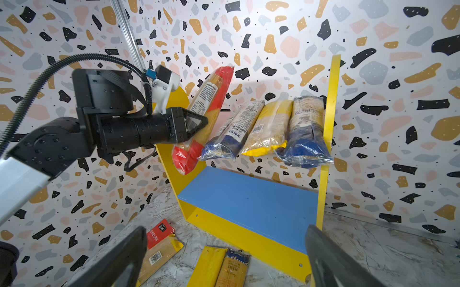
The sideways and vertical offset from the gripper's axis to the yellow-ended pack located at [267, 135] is 76 mm right and 32 mm down.
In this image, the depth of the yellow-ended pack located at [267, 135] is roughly 287 mm.
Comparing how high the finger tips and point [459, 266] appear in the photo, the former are higher.
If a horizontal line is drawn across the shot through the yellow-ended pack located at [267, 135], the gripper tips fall below it.
